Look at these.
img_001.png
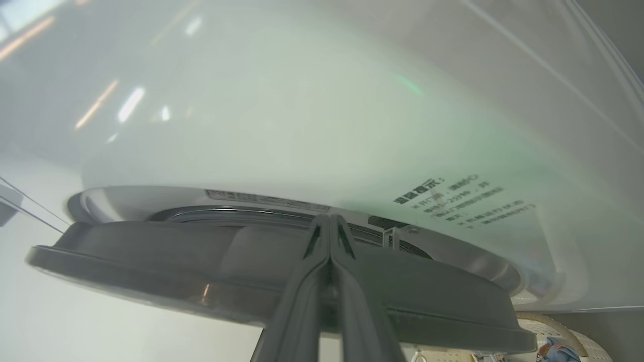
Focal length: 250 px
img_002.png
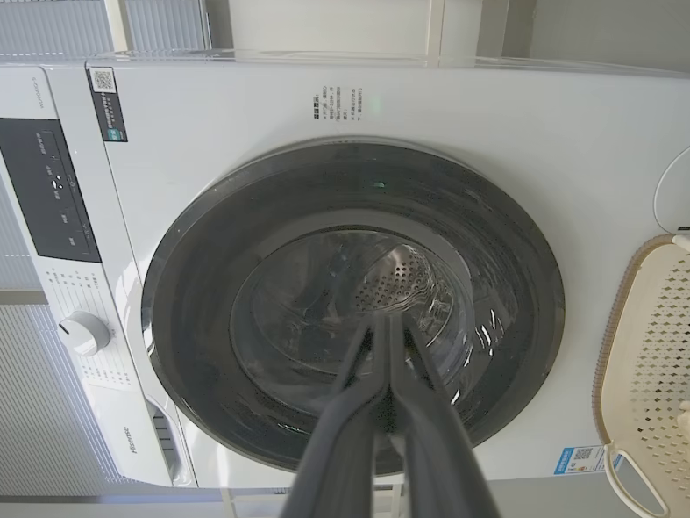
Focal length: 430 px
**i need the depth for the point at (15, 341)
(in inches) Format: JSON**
{"result_in": 75.0}

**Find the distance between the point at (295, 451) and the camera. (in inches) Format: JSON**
{"result_in": 23.0}

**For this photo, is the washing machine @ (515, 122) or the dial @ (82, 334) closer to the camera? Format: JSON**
{"result": "washing machine"}

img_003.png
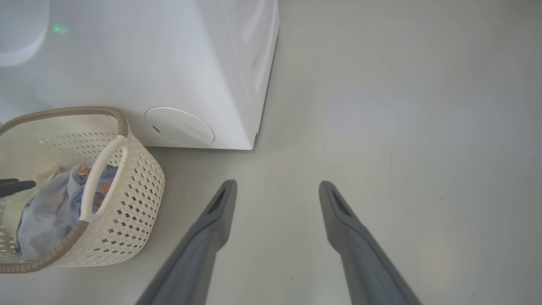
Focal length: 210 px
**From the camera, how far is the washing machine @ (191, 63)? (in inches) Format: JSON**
{"result_in": 8.8}

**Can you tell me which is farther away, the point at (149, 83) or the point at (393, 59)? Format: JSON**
{"result": "point at (393, 59)"}

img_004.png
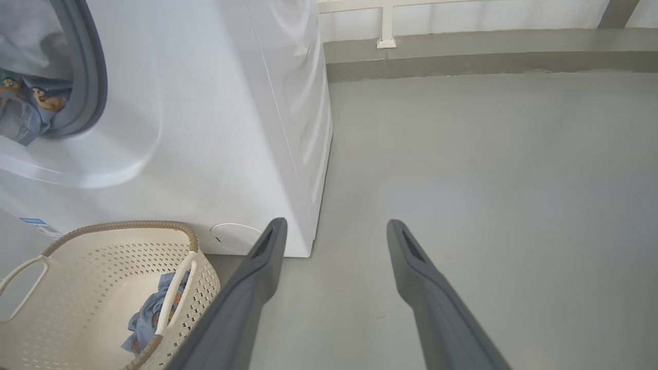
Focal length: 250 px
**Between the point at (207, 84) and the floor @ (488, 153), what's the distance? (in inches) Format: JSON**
{"result_in": 24.5}

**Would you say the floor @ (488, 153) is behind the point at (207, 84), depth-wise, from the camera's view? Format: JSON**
{"result": true}

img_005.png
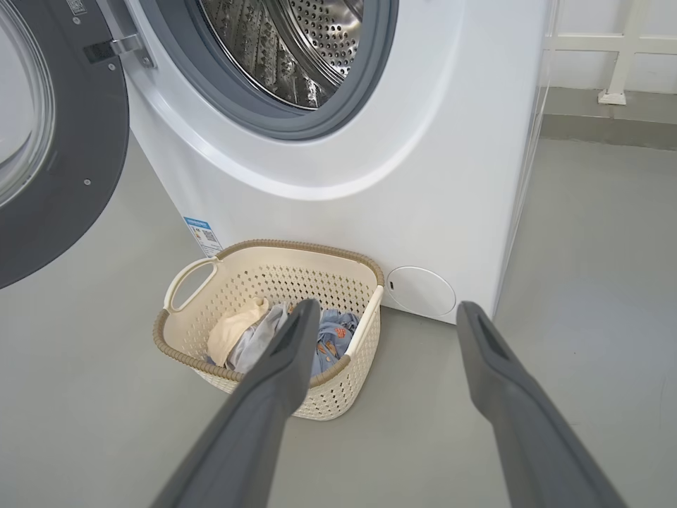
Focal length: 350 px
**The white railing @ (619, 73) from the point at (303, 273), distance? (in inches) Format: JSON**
{"result_in": 38.1}

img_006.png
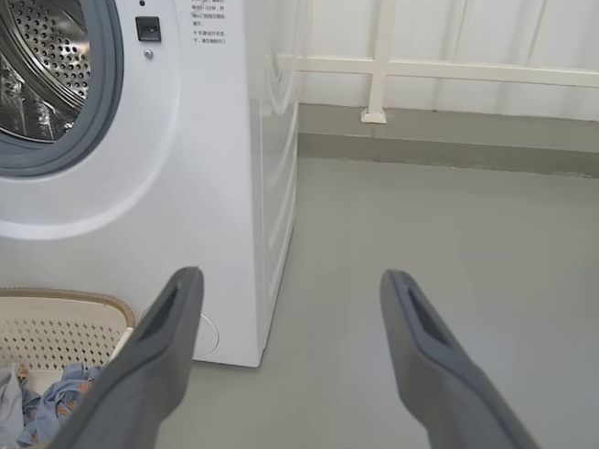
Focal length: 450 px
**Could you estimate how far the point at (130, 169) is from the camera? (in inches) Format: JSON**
{"result_in": 18.9}

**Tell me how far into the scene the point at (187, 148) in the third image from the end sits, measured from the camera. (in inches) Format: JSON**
{"result_in": 10.9}

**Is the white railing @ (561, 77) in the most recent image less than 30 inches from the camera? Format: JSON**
{"result": false}

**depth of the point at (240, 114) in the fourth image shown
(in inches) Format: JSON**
{"result_in": 9.2}

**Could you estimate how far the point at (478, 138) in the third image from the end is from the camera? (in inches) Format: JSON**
{"result_in": 25.4}

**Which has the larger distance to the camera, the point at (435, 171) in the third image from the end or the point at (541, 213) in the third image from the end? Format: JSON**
{"result": "point at (435, 171) in the third image from the end"}

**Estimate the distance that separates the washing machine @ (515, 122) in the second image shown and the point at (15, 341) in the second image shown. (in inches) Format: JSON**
{"result_in": 87.5}

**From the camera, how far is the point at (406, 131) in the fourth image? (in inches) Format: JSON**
{"result_in": 27.6}

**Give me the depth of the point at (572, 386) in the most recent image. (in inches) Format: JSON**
{"result_in": 25.0}

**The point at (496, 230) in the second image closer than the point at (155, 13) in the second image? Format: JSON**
{"result": true}

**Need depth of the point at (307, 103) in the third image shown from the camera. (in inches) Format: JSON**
{"result_in": 17.9}

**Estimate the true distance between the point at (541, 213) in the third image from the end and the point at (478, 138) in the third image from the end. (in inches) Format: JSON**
{"result_in": 9.7}

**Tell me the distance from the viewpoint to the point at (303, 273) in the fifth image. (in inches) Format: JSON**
{"result_in": 22.5}

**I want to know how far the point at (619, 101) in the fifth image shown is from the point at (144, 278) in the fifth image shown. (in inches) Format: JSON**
{"result_in": 49.3}

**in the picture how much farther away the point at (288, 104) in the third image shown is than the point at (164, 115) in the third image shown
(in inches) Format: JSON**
{"result_in": 5.8}

